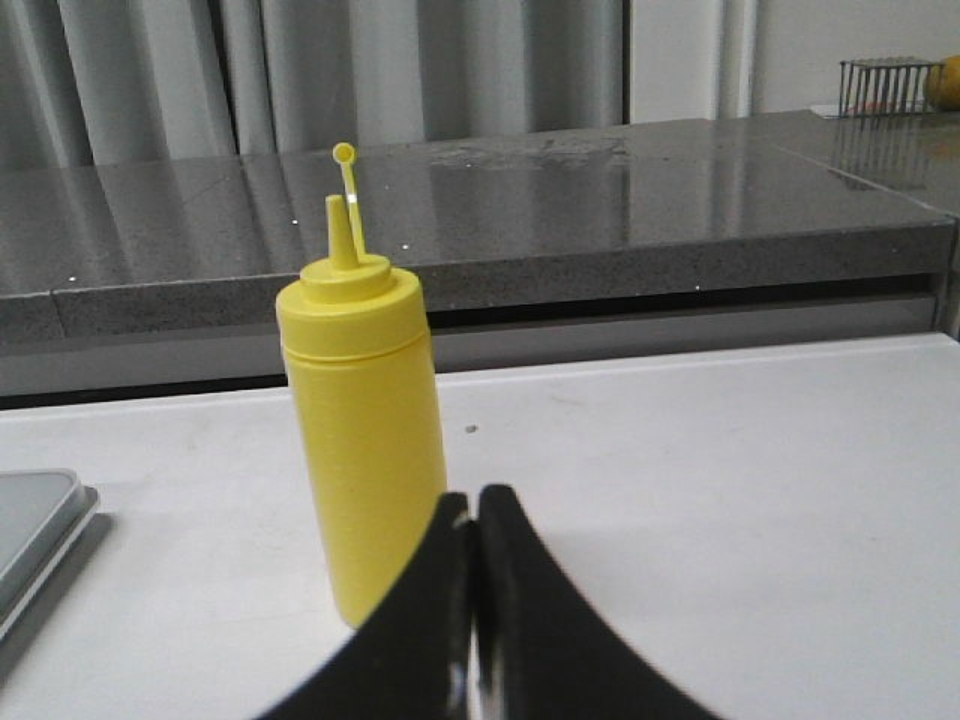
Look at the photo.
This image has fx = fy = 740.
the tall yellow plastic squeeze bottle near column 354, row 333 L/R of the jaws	left
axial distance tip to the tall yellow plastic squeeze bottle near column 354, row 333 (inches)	6.8
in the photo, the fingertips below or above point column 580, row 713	above
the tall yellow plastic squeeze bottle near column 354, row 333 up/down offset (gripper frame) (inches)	down by 1.1
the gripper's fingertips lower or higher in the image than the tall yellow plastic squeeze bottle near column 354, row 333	lower
